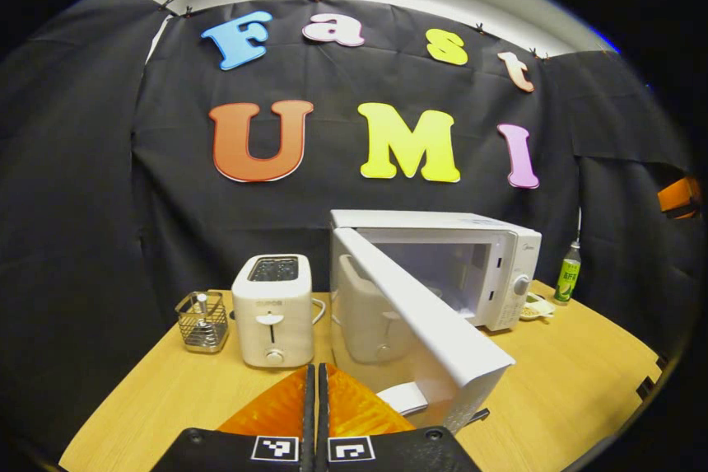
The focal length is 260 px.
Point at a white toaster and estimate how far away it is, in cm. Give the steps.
Position in the image: (271, 285)
Endpoints: (234, 313), (311, 309)
Apparent size = sqrt((311 - 234)^2 + (313 - 309)^2) = 77 px
True size: about 12.0 cm
Depth = focal length * true size / apparent size = 260 * 12.0 / 77 = 40.5 cm
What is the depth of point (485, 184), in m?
0.79
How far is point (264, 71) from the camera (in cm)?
65.8
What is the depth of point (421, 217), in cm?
54.1
